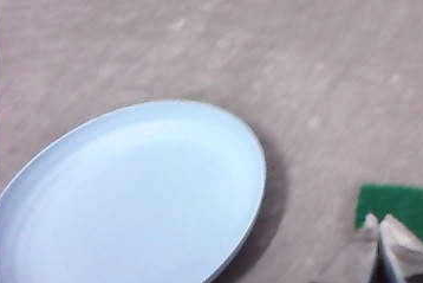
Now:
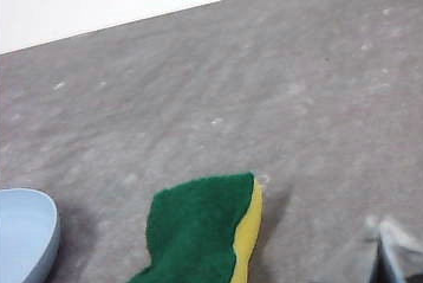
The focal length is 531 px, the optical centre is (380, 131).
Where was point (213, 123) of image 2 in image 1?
[393, 80]
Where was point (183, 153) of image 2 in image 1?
[364, 110]
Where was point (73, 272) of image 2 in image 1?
[272, 218]
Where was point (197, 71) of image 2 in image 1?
out of view
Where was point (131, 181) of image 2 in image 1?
[315, 126]
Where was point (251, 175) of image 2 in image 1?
out of view
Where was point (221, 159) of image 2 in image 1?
[403, 134]
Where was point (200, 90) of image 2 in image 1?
[375, 26]
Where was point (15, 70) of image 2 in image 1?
out of view
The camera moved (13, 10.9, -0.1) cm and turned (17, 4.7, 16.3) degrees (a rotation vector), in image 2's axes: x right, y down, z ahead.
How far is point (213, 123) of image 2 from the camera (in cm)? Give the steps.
Same point in image 1: (393, 80)
Lens distortion: small
With the camera's turn undone = (393, 80) rotated by (-17, -4.7, -16.3) degrees = (357, 242)
Disparity in x = 357 − 213 = 144 px
Pixels from centre = 357 − 380 = -23 px
Depth = (focal length × move right − pixels from centre × move ahead) / disparity = (531 × 13 − (-23) × (-0.1)) / 144 = (6903 − 2.3) / 144 = 6900.7 / 144 = 47.9 cm
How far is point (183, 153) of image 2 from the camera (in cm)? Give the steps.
Same point in image 1: (364, 110)
Lens distortion: small
With the camera's turn undone = (364, 110) rotated by (-17, -4.7, -16.3) degrees = (337, 281)
Disparity in x = 337 − 183 = 154 px
Pixels from centre = 337 − 380 = -43 px
Depth = (focal length × move right − pixels from centre × move ahead) / disparity = (531 × 13 − (-43) × (-0.1)) / 154 = (6903 − 4.3) / 154 = 6898.7 / 154 = 44.8 cm
